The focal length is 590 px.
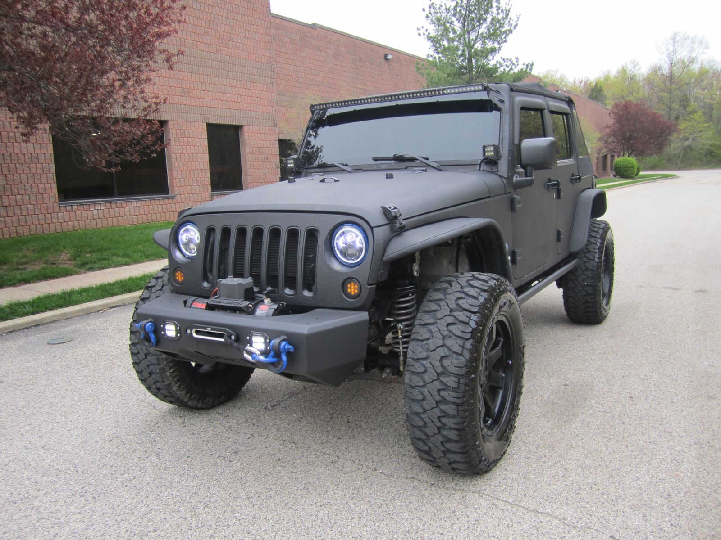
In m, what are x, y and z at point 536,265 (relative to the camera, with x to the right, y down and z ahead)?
(1.31, -0.04, 4.36)

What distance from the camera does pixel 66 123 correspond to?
8555mm

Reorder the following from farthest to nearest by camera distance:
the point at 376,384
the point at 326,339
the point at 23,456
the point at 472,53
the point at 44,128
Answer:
the point at 472,53 → the point at 44,128 → the point at 376,384 → the point at 23,456 → the point at 326,339

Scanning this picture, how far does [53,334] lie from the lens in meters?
5.84

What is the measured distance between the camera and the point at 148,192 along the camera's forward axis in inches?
557

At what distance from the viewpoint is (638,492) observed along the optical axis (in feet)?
8.92

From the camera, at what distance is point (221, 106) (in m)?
15.4

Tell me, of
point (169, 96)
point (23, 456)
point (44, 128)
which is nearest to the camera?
point (23, 456)

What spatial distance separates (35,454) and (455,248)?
2.69 metres

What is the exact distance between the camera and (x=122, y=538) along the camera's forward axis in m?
2.53

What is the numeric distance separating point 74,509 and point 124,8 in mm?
6560

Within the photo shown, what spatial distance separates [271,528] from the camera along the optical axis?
2.55 metres

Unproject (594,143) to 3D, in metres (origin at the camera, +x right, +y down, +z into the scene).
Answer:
(17.14, -9.29, 42.88)

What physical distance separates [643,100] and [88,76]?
77.2 m

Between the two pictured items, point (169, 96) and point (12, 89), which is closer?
point (12, 89)

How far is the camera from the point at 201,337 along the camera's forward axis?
8.96ft

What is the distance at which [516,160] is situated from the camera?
387 cm

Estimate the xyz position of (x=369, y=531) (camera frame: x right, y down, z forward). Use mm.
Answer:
(38, 1125, 2514)

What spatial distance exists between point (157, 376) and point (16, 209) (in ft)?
32.1

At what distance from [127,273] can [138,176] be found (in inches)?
243

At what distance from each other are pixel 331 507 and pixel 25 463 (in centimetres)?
180

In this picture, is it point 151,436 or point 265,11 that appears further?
point 265,11

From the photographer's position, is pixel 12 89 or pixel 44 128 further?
pixel 44 128
